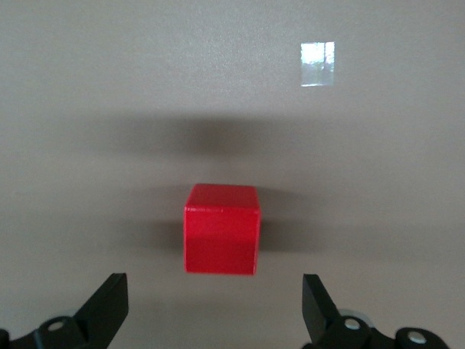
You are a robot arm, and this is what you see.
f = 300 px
(1) How far is the red block in front of your fingers, counting only the gripper's forward direction (millimeters)? No need to be exact. Just the number.
Solution: 30
(2) how do i move the hand so it points straight at the red block, left/right and up/down
Answer in millimeters. No need to be exact. Just the number. Use signs: + is right and down.
Solution: +3, -30
